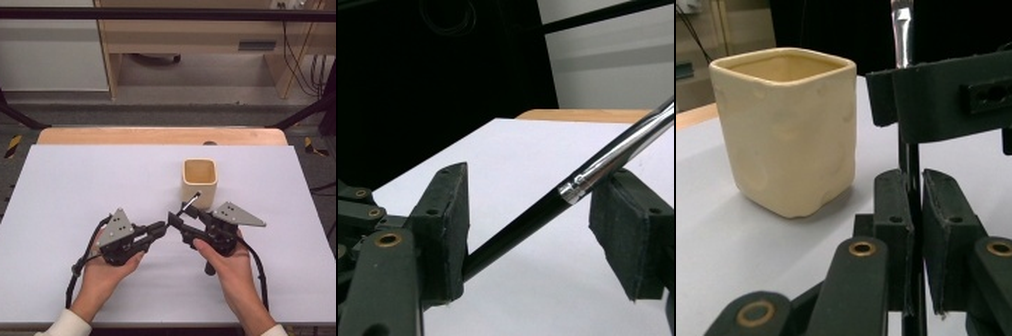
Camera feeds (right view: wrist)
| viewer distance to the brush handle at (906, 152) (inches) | 3.8 |
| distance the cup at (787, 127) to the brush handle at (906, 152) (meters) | 0.128 |
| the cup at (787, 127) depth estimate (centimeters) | 20.3 |
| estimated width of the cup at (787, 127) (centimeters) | 9.6 |
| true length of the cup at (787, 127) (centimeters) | 13.6 |
